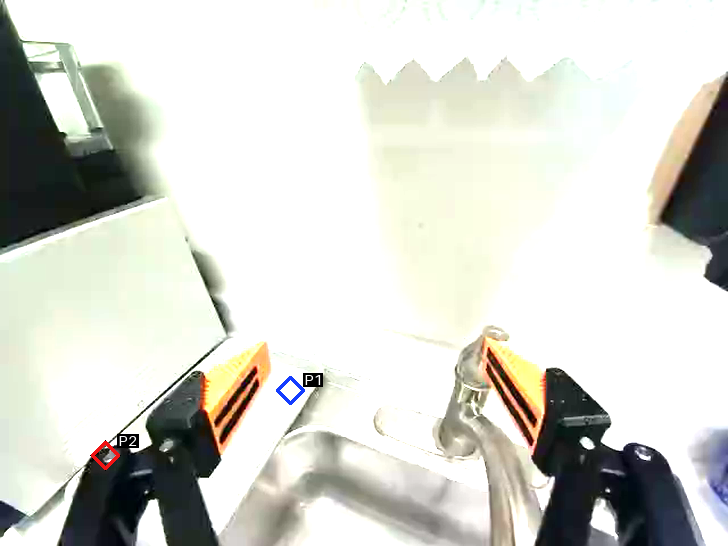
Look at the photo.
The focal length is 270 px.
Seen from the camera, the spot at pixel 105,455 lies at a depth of 99 millimeters.
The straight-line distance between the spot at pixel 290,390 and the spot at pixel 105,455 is 418 millimeters.
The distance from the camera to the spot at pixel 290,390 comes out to 494 millimeters.
